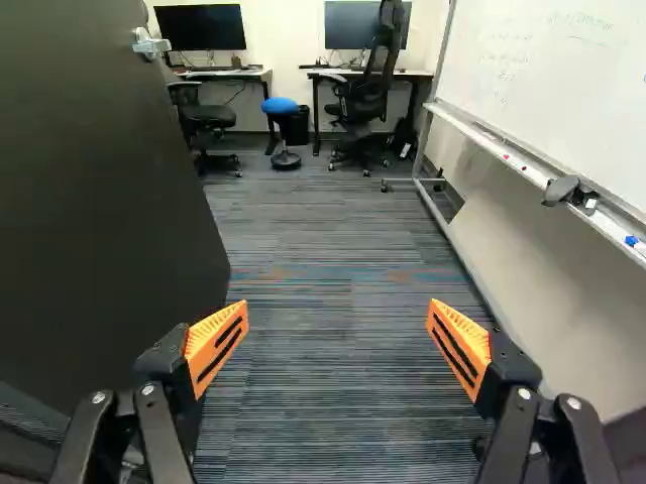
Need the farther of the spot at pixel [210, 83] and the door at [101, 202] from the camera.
The spot at pixel [210, 83]
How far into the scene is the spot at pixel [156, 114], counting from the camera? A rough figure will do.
0.67 meters
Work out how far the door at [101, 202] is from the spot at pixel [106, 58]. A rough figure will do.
0.30 meters
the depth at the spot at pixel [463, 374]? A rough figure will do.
0.13 meters
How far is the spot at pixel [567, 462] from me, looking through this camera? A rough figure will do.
0.09 meters
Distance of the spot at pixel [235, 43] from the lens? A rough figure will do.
2.37 meters
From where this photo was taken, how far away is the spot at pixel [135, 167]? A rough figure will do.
0.57 meters
